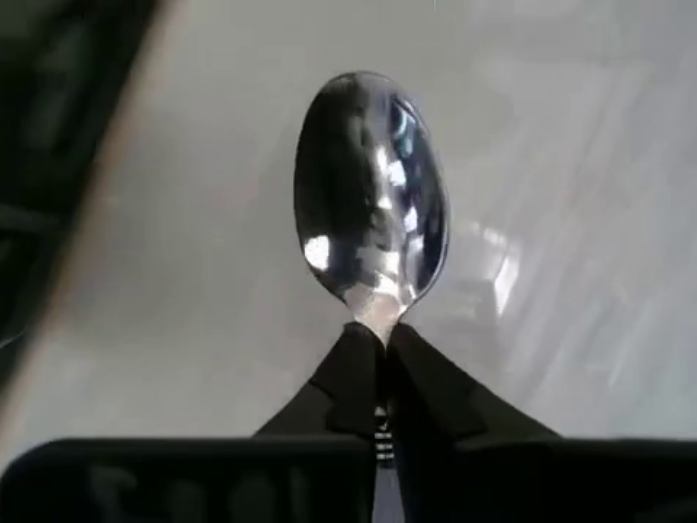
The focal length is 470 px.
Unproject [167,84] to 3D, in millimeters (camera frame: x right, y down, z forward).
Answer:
(-55, -54, 142)

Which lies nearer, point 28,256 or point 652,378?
point 28,256

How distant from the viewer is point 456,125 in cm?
14.6

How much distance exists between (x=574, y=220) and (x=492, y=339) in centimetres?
4.5

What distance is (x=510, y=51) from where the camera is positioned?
145mm

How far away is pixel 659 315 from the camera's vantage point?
0.493 feet

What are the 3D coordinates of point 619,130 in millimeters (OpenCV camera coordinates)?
(83, -40, 147)

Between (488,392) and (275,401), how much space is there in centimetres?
9.0

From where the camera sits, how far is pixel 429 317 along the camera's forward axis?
148 mm

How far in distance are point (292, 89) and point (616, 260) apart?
0.371ft

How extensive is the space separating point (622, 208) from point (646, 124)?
27 millimetres

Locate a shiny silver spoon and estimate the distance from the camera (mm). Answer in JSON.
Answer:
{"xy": [371, 189], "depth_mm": 129}

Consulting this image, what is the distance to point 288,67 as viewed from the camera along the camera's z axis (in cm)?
14.3

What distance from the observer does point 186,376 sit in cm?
14.6

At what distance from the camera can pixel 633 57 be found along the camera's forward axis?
0.15m

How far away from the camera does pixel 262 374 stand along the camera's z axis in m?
0.15
